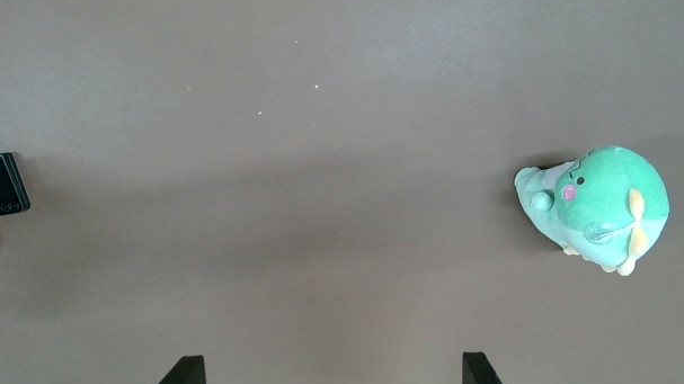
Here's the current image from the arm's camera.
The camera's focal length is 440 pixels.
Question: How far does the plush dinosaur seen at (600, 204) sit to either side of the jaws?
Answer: 25 cm to the right

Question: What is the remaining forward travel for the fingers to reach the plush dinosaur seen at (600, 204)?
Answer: 26 cm

